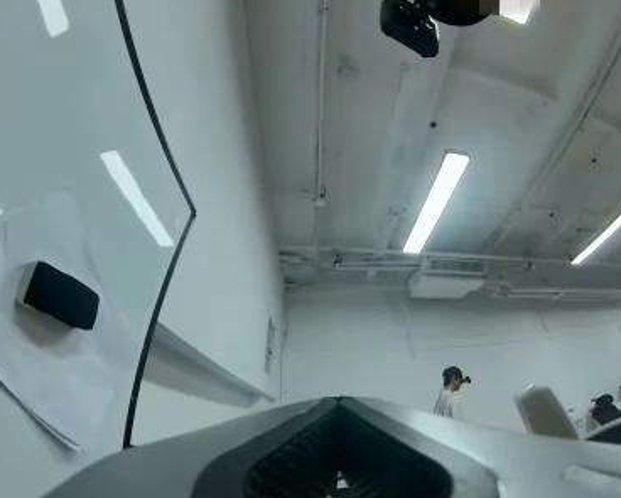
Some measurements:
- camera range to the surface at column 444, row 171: 1.89 m.
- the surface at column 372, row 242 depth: 3.36 m.
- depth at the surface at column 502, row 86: 1.80 m.
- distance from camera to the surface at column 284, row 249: 3.22 m.
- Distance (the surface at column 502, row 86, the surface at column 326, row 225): 2.40 m.
